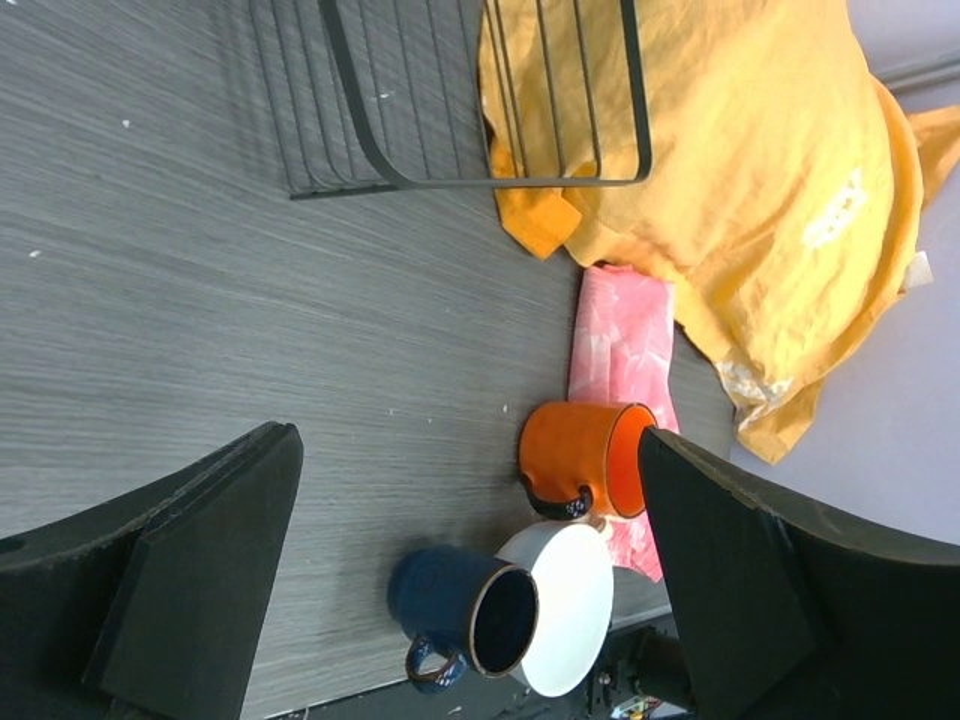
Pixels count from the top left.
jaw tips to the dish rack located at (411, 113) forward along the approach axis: 29.9 cm
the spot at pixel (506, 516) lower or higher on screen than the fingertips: lower
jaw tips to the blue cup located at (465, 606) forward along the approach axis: 2.4 cm
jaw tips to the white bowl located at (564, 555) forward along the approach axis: 8.0 cm
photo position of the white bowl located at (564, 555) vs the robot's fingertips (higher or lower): lower
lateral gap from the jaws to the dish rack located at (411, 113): left: 4.1 cm
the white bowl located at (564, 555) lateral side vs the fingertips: right
